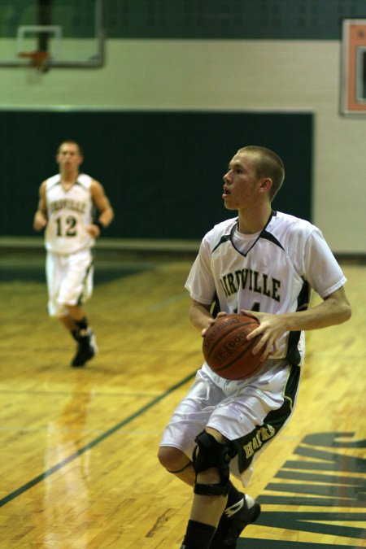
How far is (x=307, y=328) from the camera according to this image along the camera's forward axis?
6.58 m

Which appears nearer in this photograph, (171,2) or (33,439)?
(33,439)

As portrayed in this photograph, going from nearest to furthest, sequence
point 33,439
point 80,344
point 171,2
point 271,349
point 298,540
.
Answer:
point 271,349
point 298,540
point 33,439
point 80,344
point 171,2

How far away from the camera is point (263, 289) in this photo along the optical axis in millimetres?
6953

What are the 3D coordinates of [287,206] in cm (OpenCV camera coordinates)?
(166, -107, 2760)

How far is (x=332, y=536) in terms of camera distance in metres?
7.94

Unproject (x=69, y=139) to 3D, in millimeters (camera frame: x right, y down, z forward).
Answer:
(-1928, -2295, 29509)

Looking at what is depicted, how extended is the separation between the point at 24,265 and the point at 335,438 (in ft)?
57.7

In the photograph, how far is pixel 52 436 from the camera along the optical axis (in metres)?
11.0

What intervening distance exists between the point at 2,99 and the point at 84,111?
1.49m

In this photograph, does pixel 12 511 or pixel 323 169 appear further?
pixel 323 169

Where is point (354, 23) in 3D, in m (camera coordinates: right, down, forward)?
(1.93, -2.82, 19.56)

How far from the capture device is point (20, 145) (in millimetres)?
29403

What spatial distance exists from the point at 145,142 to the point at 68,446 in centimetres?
1865

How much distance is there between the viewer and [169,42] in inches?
1116

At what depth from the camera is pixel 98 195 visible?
51.2 feet

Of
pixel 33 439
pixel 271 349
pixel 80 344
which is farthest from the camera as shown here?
pixel 80 344

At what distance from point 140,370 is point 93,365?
560 millimetres

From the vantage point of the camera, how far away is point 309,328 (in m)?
6.63

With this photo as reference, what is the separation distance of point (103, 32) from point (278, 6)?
123 inches

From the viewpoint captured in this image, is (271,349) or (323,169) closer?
(271,349)

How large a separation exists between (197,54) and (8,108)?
11.2ft

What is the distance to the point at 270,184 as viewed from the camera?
271 inches
